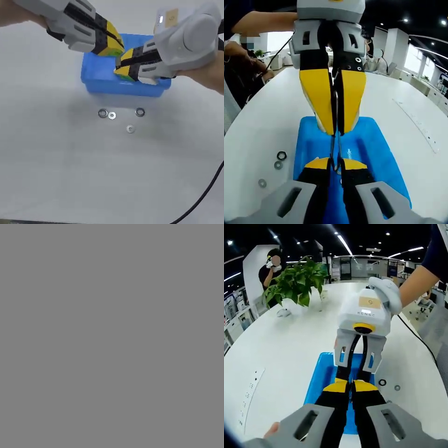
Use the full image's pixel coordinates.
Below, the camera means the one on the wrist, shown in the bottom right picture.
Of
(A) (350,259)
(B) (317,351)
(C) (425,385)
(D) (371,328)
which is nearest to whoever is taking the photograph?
(D) (371,328)

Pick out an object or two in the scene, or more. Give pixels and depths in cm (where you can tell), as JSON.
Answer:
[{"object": "person", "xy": [273, 263]}, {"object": "leafy potted plant", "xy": [298, 280], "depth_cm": 38.0}]

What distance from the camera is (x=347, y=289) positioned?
3.338 ft

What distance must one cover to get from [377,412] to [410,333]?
0.395 metres

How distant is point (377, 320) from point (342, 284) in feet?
4.926

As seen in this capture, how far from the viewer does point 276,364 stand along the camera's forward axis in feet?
0.920

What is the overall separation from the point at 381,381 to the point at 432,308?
2321 millimetres

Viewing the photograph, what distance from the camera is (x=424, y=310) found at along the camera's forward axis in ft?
6.630

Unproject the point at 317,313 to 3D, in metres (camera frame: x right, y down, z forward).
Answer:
(-0.105, -0.129, 0.549)

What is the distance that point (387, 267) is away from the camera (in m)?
4.499

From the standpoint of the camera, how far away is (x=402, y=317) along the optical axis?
0.421m

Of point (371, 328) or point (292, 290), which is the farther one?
point (292, 290)

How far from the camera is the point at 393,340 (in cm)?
30.3

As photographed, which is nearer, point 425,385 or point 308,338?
point 425,385

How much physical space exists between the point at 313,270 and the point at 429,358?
0.649 meters

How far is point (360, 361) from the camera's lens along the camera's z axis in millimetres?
220

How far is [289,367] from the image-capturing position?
0.269 meters

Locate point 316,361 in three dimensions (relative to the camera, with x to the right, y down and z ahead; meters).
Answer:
(-0.060, 0.073, 0.281)
